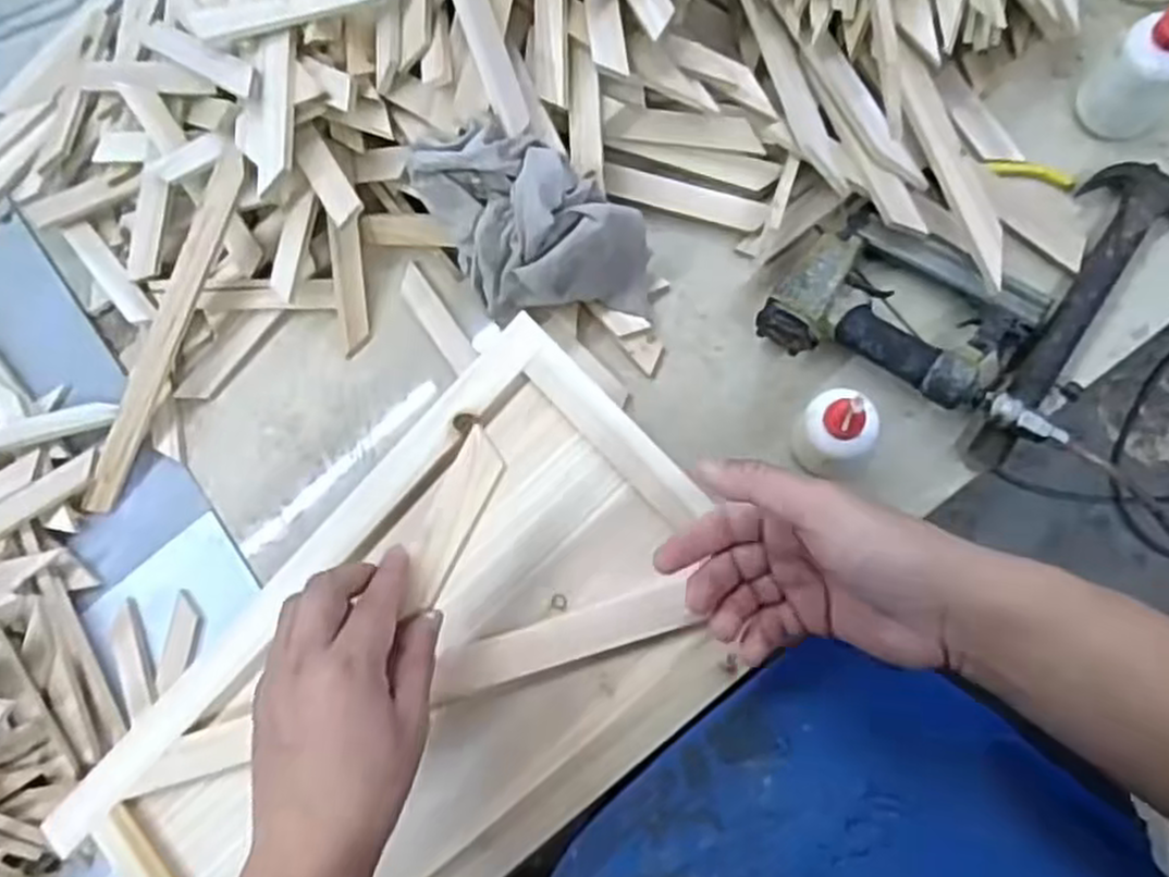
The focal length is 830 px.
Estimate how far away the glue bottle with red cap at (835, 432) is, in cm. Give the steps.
Opposite edges: (834, 387), (834, 476)
True span: about 6.9 cm
Apparent span = 476 - 387 = 89 px
Depth = focal length * true span / apparent span = 830 * 6.9 / 89 = 64.3 cm
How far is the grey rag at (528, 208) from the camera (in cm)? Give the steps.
Opposite edges: (431, 215), (641, 215)
True span: about 17.8 cm
Apparent span = 641 - 431 = 210 px
Depth = focal length * true span / apparent span = 830 * 17.8 / 210 = 70.4 cm
